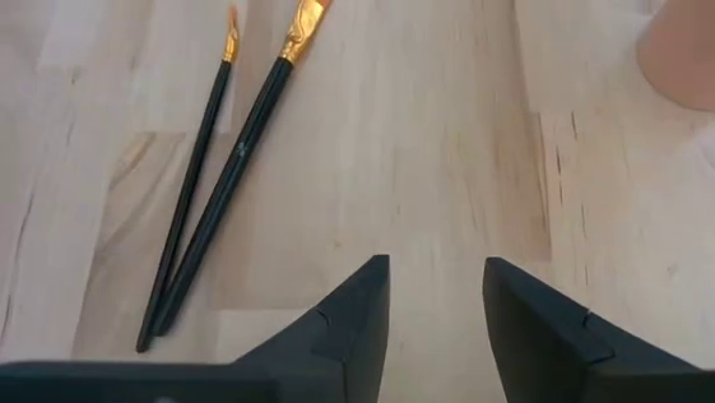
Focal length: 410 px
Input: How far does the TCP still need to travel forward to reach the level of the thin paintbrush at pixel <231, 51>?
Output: 119 millimetres
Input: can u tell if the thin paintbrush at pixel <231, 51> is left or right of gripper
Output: left
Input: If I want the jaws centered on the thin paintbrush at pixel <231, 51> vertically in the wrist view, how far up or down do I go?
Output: up by 67 millimetres
